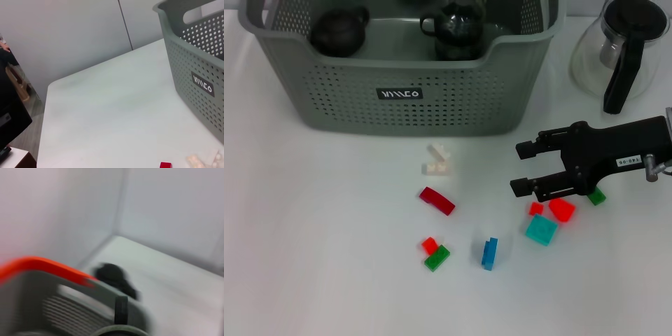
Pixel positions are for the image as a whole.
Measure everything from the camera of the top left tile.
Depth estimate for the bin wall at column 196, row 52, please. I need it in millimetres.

284 mm

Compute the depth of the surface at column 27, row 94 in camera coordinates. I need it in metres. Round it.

2.49 m

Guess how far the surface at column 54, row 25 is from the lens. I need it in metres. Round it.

0.71 m

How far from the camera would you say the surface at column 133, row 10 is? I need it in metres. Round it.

0.74 m

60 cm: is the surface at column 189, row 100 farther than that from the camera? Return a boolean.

False

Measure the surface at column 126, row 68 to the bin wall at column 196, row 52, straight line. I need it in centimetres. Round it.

38 cm

